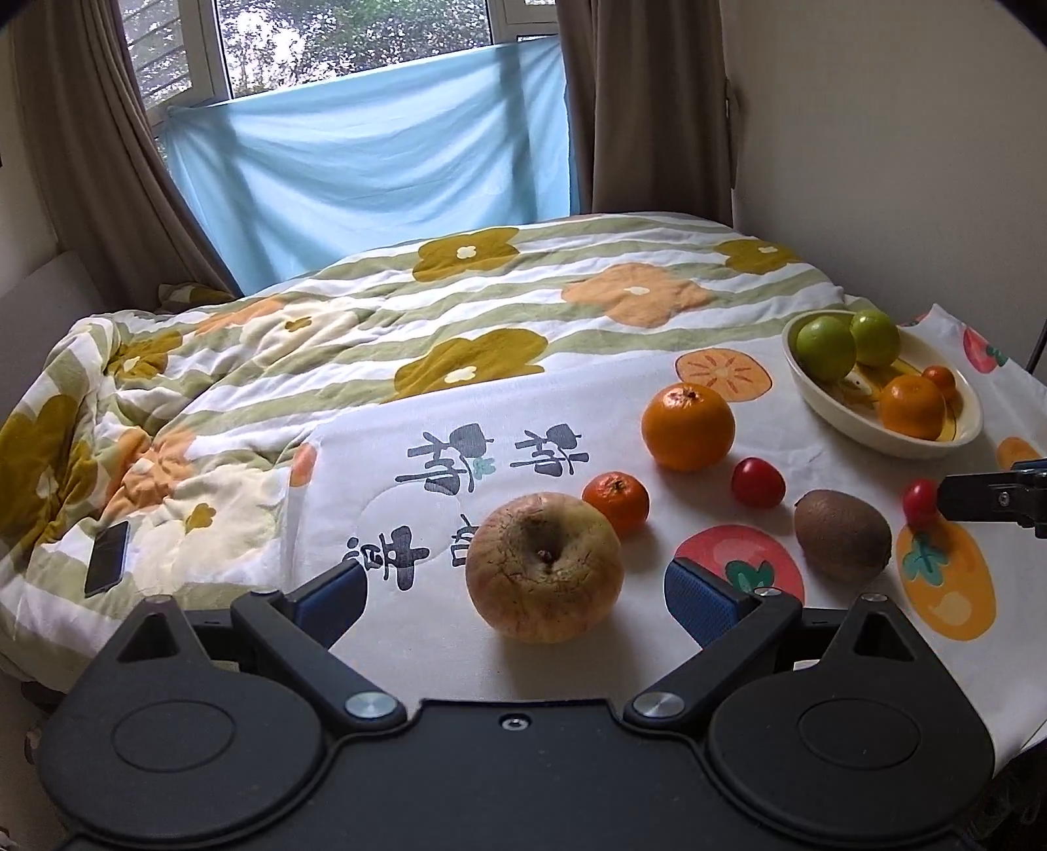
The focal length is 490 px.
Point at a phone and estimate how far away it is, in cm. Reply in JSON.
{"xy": [108, 557], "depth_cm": 53.4}
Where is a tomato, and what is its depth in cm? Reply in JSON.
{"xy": [758, 483], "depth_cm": 26.6}
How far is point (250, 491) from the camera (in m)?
0.616
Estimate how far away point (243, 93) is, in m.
1.043
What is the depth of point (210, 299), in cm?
130.8
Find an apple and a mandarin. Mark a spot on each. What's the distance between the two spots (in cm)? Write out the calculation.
Apple: at (544, 567), depth ≈ 20.3 cm
Mandarin: at (617, 501), depth ≈ 26.2 cm
Gap in the image plane ≈ 4.9 cm
Depth gap = 26.2 - 20.3 = 5.9 cm
Total distance = √(gap in the image plane² + depth gap²) = √(4.9² + 5.9²) = 7.7 cm
